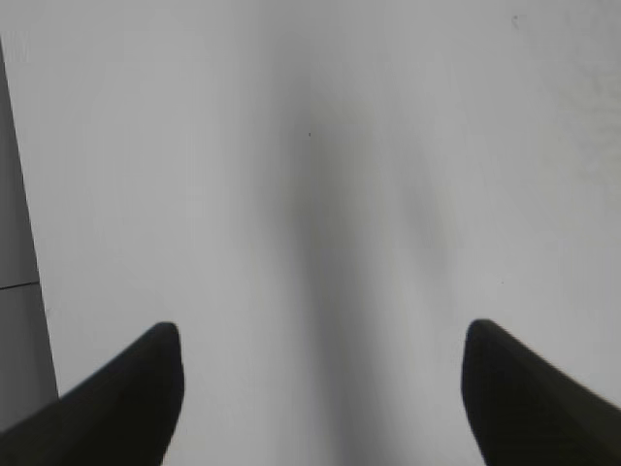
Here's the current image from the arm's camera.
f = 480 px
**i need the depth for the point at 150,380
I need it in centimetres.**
Depth: 10.0 cm.

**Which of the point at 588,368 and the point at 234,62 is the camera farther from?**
The point at 234,62 is farther.

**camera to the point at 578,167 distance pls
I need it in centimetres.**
Roughly 33.2 cm from the viewpoint.

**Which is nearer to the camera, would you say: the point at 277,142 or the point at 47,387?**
Should be the point at 277,142.

